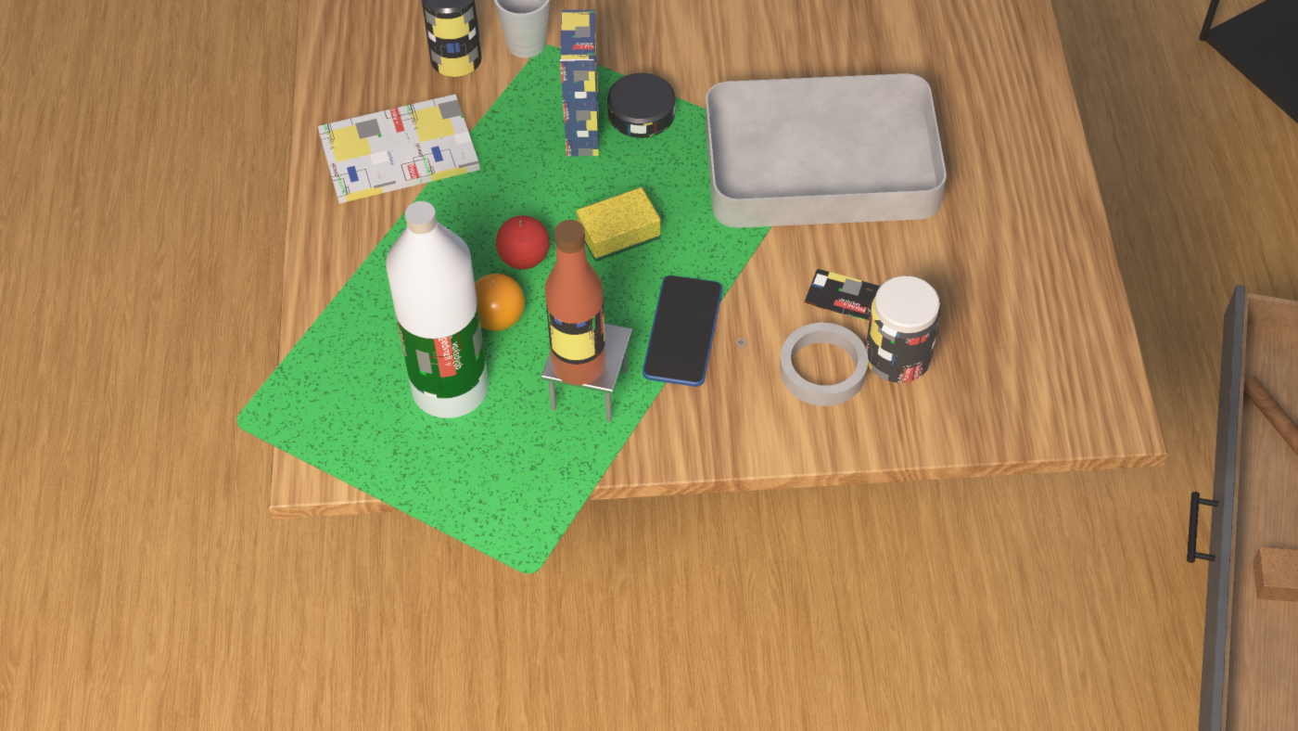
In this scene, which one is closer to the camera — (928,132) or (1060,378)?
(1060,378)

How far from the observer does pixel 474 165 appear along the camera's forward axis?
2.328 meters

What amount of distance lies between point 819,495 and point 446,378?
0.949 m

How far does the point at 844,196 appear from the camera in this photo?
88.28 inches

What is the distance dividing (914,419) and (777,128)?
0.452 m

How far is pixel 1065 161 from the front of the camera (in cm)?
233.8

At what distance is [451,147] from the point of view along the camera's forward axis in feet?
7.689

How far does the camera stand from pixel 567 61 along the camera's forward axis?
2.209 metres

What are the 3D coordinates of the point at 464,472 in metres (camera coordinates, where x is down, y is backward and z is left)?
(0.118, -2.089, 0.204)

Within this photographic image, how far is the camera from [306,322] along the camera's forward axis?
221.1cm

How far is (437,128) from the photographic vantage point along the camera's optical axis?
2362 millimetres

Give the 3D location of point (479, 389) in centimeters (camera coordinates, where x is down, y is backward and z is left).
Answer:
(2.6, -212.0, 19.0)

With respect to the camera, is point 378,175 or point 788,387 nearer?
point 788,387

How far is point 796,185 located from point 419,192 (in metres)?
0.463

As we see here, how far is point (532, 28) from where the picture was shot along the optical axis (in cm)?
239.3

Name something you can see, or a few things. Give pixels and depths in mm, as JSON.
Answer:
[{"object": "book", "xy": [398, 148], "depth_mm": 2343}, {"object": "phone", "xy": [682, 330], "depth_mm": 2186}]

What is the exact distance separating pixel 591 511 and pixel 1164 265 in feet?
3.409

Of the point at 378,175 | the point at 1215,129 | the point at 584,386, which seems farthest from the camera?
the point at 1215,129
